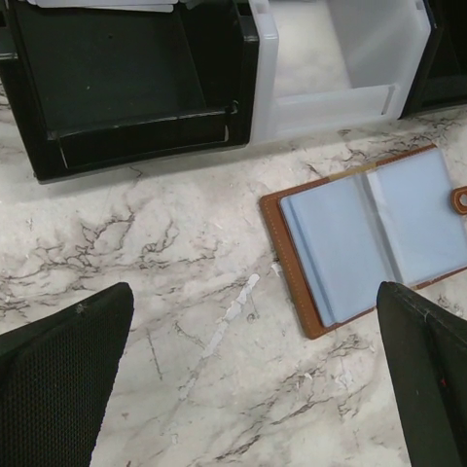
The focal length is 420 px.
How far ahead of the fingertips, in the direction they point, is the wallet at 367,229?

About 121 mm

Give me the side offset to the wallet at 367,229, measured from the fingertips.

75 mm to the right

